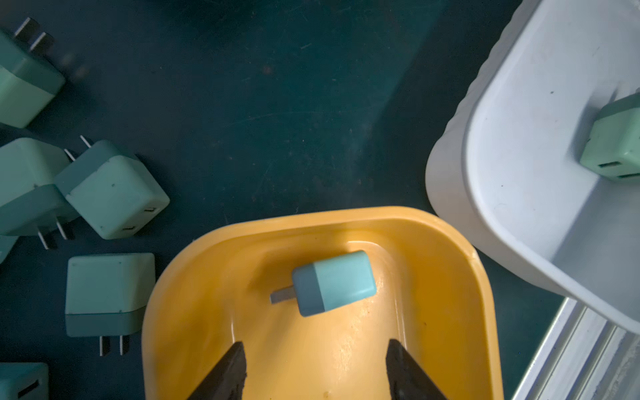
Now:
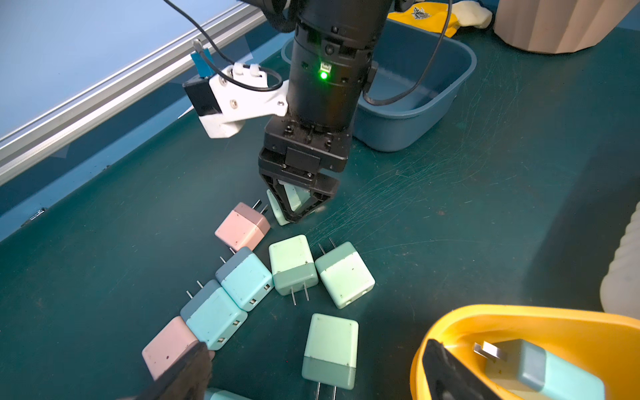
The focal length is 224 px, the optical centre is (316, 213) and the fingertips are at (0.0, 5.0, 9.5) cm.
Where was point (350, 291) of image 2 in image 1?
[114, 218]
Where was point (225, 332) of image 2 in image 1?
out of view
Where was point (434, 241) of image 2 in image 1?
[254, 119]
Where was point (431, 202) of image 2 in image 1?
[254, 52]
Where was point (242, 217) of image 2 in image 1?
out of view
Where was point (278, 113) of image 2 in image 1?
out of view
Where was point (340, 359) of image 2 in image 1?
[111, 307]
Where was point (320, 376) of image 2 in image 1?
[91, 331]
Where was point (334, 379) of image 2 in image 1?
[110, 330]
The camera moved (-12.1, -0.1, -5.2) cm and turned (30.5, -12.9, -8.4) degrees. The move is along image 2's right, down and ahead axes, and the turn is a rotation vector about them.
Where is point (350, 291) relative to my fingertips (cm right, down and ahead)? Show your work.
Same point in image 1: (114, 218)
Lens distortion: small
Corrected for the turn = (114, 218) rotated by (-30.5, 12.9, 8.4) degrees = (167, 312)
Parallax in x = 167 - 350 = -183 px
Pixels from centre = 167 - 316 = -149 px
Depth = (focal length × move right - pixels from centre × move ahead) / parallax = (224 × (-12.1) - (-149) × (-5.2)) / (-183) = (-2710.4 - 774.8) / (-183) = -3485.2 / (-183) = 19.0 cm
Right of the camera ≈ 2.8 cm
Down from the camera ≈ 6.2 cm
From the fingertips = (right, down, depth) - fingertips = (2.8, 6.2, 19.0) - (0.0, 5.0, 9.5) = (2.8, 1.2, 9.5) cm
Between the fingers? no
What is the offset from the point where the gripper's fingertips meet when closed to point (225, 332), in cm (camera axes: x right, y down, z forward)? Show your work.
Same point in image 1: out of view, so can't triangulate
Depth ≈ 19.0 cm
Right of the camera ≈ -7.7 cm
Down from the camera ≈ 9.4 cm
From the fingertips = (right, down, depth) - fingertips = (-7.7, 9.4, 19.0) - (0.0, 5.0, 9.5) = (-7.7, 4.4, 9.5) cm
Between the fingers? no
